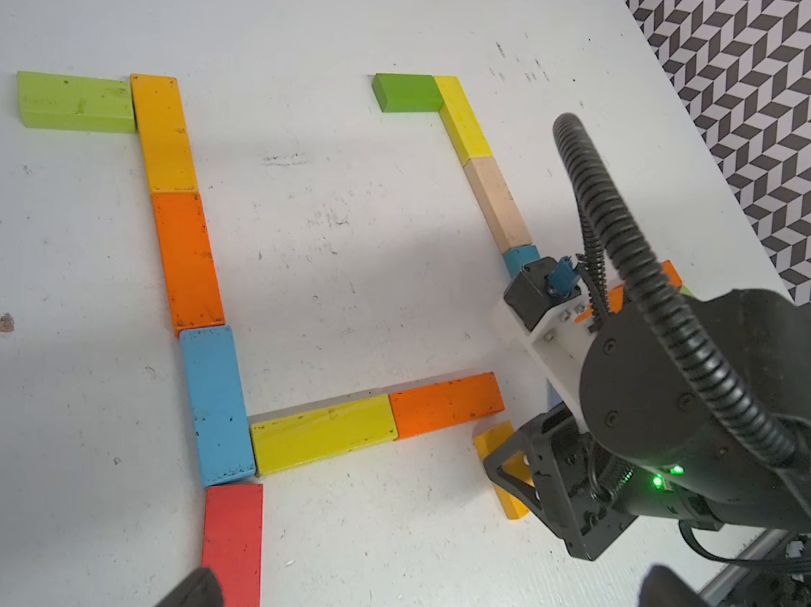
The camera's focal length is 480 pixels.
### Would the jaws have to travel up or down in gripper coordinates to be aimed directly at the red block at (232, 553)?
Down

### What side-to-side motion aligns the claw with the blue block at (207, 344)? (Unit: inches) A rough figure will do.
5 in left

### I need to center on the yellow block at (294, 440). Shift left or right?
Left

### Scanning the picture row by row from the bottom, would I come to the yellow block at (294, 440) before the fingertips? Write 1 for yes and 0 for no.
0

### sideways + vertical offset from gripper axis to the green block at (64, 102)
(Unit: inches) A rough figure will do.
9 in left, then 2 in up

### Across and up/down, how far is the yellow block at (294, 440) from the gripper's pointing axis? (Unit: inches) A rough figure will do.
3 in left, then 4 in down

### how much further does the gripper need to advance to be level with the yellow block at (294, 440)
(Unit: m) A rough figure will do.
0.16 m

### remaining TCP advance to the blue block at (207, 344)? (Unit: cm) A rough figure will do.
19 cm

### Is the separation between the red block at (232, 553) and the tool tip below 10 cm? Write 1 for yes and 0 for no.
0

